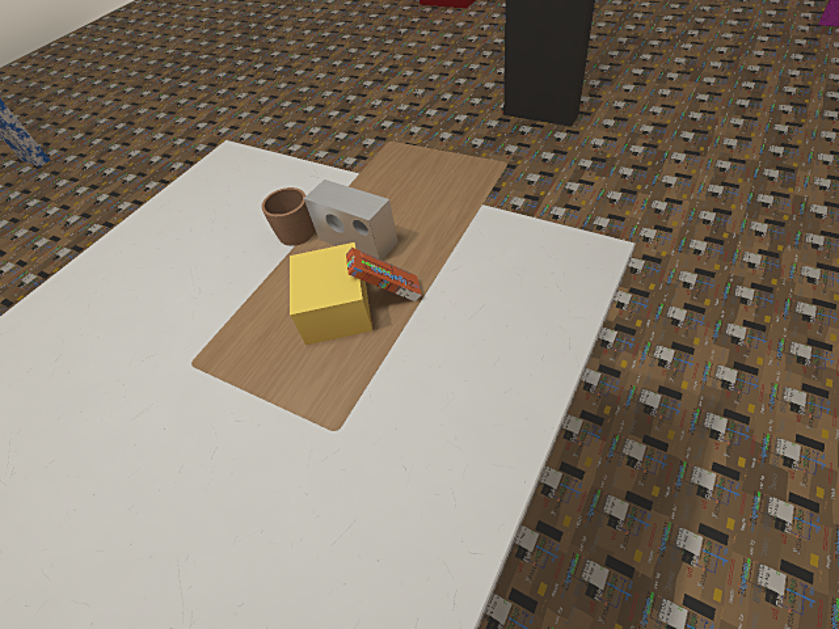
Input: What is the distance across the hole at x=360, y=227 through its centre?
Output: 1.2 inches.
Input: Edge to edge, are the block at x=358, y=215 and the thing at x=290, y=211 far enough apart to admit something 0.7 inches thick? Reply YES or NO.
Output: NO.
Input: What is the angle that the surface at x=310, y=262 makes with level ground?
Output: 0°.
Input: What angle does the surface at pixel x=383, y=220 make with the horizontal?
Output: 90°.
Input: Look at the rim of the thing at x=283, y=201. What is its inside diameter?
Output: 2.6 inches.
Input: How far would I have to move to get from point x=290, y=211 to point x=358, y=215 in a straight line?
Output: 7.5 inches.
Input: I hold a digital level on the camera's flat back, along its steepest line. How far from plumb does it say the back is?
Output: 51°.
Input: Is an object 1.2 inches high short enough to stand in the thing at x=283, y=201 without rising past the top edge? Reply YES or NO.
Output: YES.
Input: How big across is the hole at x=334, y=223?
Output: 1.5 inches.
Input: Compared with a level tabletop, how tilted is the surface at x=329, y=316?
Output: 90°.
